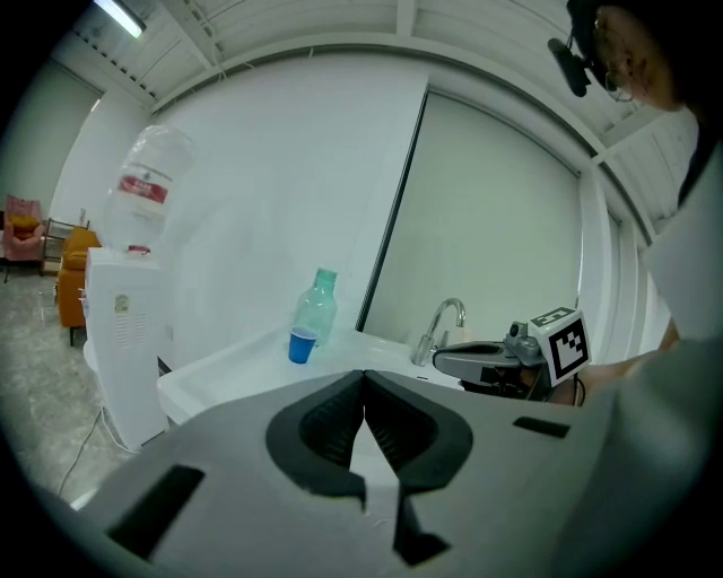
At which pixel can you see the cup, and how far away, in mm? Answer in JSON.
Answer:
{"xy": [301, 348], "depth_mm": 383}

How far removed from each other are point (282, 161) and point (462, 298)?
1104 mm

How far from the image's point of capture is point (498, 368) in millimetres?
140

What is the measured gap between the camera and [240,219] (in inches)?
26.79

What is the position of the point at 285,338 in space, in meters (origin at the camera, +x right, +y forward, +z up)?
(-0.235, 0.478, -0.153)

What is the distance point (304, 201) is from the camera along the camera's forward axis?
0.655 m

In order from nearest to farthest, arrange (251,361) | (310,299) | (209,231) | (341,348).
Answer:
(251,361), (310,299), (341,348), (209,231)

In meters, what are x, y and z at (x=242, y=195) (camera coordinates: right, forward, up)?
(-0.597, 0.682, 0.456)

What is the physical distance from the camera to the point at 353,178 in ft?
2.096

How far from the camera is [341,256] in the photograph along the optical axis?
64.0cm

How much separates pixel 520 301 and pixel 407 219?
789 millimetres

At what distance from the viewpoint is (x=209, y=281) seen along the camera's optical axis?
0.694 meters

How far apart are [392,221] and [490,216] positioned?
56.9 cm

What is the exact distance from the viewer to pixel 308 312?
48.8 centimetres

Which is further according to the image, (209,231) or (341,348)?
(209,231)

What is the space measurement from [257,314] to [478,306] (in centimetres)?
105.3

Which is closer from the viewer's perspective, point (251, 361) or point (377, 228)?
point (251, 361)

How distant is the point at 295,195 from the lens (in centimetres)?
65.9

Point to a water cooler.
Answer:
(131, 329)
